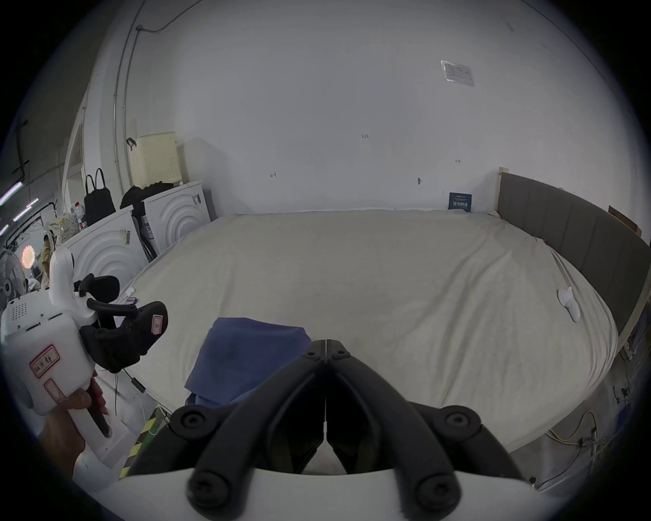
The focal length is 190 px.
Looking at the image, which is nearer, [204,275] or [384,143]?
[204,275]

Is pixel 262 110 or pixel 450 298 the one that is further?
pixel 262 110

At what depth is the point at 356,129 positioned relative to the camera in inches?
39.70

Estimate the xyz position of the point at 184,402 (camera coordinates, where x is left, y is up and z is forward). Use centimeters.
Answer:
(26.3, -26.4, 22.9)

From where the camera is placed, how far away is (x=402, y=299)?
43.3 centimetres

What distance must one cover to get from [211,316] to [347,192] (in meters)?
1.084

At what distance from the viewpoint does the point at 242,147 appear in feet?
3.882

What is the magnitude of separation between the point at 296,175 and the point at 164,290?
3.461 feet

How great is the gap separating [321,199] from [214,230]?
0.728 m

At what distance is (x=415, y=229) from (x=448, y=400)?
0.712m

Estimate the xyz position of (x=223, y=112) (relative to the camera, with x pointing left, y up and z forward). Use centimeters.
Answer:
(78.4, 113.7, 105.6)

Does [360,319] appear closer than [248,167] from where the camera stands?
Yes

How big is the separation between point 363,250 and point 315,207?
2.508 ft

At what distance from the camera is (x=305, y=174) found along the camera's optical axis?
121.3cm

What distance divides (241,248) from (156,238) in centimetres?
71.0

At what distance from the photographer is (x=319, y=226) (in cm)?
91.3

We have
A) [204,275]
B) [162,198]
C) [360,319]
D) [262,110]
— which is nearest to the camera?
[360,319]

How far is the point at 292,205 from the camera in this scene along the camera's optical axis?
4.403 feet

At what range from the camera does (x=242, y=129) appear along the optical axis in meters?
1.114

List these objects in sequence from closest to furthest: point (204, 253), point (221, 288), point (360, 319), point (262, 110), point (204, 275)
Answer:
1. point (360, 319)
2. point (221, 288)
3. point (204, 275)
4. point (204, 253)
5. point (262, 110)

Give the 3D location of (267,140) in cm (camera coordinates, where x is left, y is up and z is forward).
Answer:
(41.1, 83.8, 113.9)

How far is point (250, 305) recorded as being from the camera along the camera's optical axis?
1.514 feet

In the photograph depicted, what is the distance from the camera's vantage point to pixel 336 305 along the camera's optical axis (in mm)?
439
